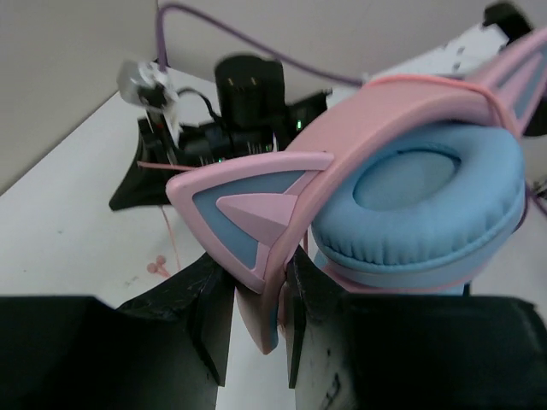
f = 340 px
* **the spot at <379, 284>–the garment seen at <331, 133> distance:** Can't see any garment
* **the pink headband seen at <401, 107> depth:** 114mm
